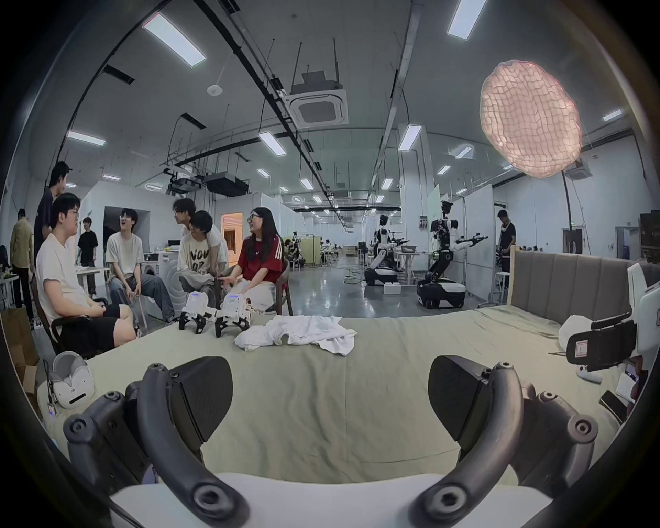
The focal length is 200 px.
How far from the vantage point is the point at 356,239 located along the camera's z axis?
767.9 cm

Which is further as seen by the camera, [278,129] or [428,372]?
[278,129]

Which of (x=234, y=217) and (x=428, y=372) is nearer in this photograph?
(x=428, y=372)

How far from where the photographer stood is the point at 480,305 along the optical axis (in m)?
2.212

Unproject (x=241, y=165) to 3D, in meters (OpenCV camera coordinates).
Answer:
(-3.530, -3.924, 6.553)

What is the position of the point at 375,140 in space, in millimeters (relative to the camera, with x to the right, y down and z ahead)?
(1589, -4380, 5880)

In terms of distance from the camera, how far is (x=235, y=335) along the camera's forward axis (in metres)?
0.757

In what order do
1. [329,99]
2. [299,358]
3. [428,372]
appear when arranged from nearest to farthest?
[428,372] < [299,358] < [329,99]

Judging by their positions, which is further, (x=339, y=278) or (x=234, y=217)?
(x=234, y=217)

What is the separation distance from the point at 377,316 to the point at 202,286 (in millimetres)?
1999

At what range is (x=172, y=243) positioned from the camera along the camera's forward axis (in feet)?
18.114

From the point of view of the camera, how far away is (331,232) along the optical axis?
7786 millimetres

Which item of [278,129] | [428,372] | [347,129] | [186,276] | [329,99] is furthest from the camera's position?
[347,129]

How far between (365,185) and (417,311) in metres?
6.700

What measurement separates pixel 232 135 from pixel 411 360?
7.395m

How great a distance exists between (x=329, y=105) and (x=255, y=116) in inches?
130.19

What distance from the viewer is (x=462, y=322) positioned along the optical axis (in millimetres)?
800

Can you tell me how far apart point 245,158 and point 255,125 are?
2078 mm

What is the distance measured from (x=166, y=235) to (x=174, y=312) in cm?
553.3

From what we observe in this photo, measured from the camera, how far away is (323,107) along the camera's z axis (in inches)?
102.65

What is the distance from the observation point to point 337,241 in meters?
7.765

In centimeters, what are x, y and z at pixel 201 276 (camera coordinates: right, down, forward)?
(-113.9, 11.1, 148.8)

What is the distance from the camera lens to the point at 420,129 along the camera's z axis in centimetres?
320.5
